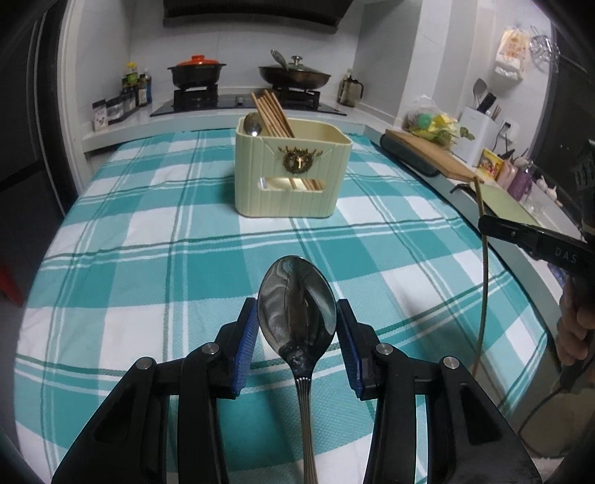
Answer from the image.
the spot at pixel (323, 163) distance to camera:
295 mm
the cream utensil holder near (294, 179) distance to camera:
310 mm
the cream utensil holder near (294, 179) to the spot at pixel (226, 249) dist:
133 mm
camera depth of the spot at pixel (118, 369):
148 mm
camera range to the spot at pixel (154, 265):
247 mm
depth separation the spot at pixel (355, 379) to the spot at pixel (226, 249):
219 mm
